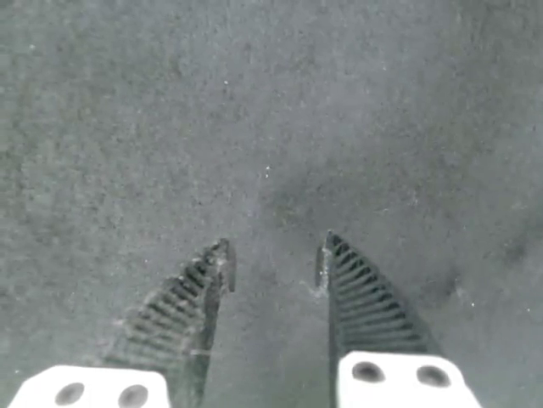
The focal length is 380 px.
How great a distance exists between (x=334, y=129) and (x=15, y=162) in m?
0.116

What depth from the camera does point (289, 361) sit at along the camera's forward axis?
17.4cm

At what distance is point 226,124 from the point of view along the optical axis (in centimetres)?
14.3

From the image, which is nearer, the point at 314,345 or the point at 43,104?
the point at 43,104

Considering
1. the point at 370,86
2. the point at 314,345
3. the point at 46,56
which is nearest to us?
the point at 46,56

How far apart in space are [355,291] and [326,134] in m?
0.070

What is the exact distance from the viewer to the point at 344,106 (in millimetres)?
149

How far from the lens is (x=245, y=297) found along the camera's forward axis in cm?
16.2

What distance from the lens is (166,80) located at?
0.447 ft

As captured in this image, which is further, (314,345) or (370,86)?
(314,345)

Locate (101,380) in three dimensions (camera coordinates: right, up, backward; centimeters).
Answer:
(-3.2, -3.5, -7.4)

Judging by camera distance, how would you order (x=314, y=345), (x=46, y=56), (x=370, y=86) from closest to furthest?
(x=46, y=56) < (x=370, y=86) < (x=314, y=345)

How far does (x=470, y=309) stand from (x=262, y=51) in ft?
0.493

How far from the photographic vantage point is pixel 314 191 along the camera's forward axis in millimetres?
156

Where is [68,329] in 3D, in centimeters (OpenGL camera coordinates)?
(-7.8, -5.2, -15.2)

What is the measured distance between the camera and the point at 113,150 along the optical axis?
139 mm

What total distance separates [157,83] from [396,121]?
93mm

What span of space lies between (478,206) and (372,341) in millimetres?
113

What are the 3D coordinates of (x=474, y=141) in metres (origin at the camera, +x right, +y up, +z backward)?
(0.087, 0.024, -0.162)

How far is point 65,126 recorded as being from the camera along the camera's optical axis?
134mm

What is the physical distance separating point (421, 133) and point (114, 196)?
122 millimetres

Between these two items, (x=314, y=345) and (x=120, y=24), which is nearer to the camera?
(x=120, y=24)

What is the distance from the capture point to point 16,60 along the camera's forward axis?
0.127 m
